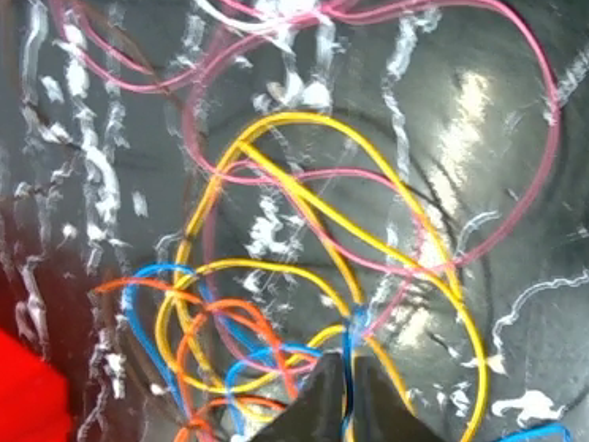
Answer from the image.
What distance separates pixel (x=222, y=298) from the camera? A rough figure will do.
26 cm.
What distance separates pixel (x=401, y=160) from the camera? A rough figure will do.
20 cm.
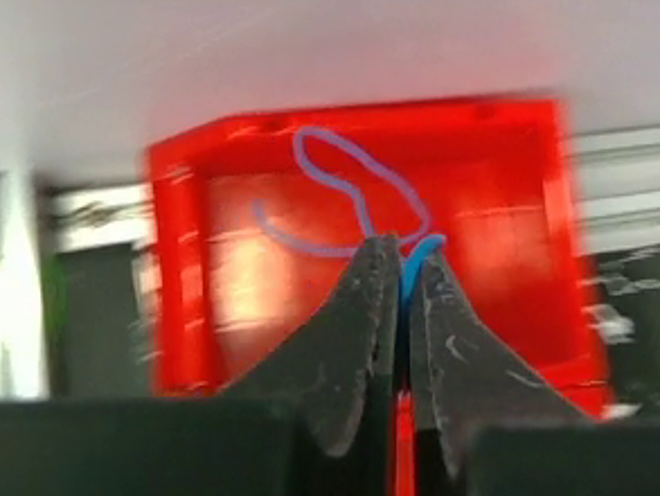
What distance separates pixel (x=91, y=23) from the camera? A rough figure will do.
24 cm.
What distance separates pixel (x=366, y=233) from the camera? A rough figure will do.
41 cm.
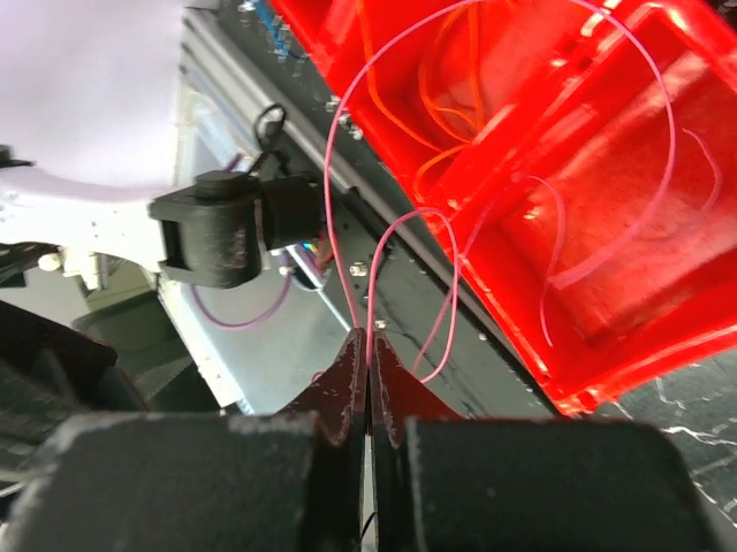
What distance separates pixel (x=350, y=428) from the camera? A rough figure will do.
7 cm.
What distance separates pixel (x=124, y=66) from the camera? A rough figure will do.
54 cm.
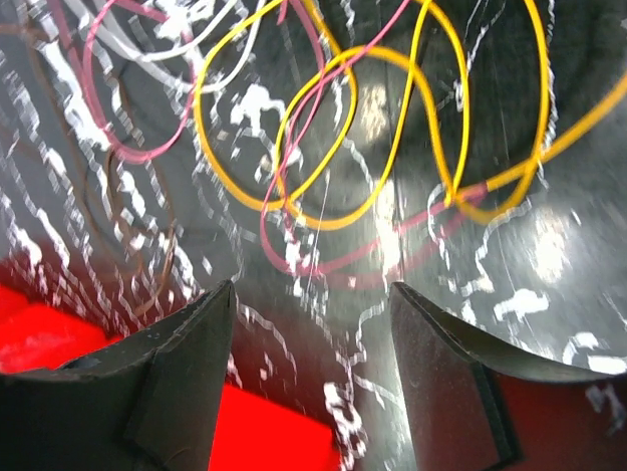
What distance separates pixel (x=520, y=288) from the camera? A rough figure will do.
17 cm.
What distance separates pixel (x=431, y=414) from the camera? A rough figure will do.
10 cm.
